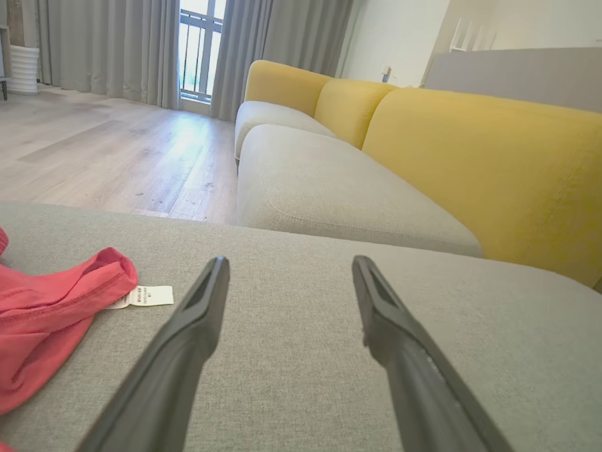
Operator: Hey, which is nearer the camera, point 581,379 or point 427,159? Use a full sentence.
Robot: Of the two, point 581,379 and point 427,159, the one nearest the camera is point 581,379.
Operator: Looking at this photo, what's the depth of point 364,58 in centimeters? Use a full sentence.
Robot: The distance between the lens and point 364,58 is 268.7 centimeters.
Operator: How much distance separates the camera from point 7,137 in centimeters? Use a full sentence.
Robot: The estimated depth of point 7,137 from the camera is 148.8 centimeters.
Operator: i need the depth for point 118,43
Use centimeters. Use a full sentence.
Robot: The z-distance from the camera to point 118,43 is 299.2 centimeters.
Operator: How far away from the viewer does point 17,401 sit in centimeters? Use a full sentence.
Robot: In this image, the depth of point 17,401 is roughly 15.2 centimeters.
